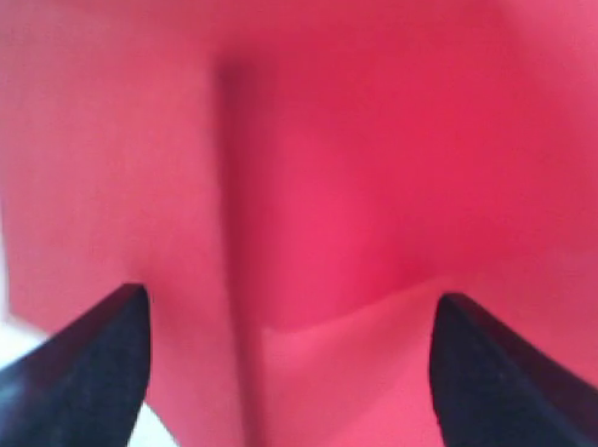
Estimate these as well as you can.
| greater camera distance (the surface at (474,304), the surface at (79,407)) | The surface at (474,304). |
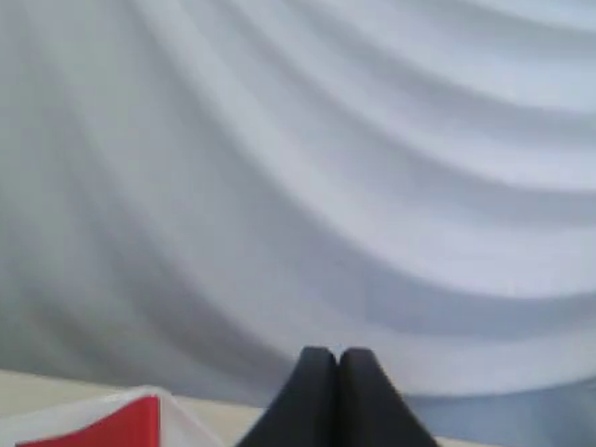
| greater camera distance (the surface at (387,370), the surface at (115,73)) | The surface at (387,370). |
